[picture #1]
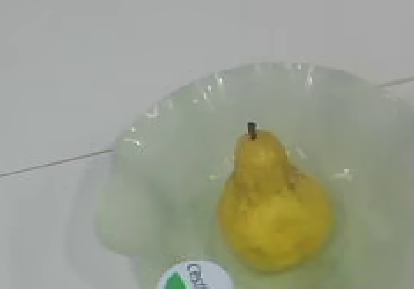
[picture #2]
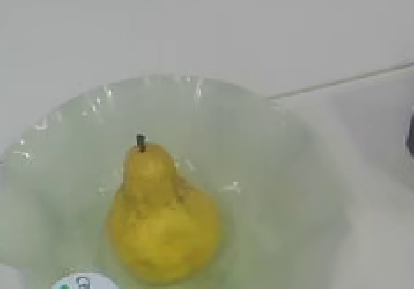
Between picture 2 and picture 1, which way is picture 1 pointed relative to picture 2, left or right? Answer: Left
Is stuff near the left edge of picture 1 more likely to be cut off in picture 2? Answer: Yes
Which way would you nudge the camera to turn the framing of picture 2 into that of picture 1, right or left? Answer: Left
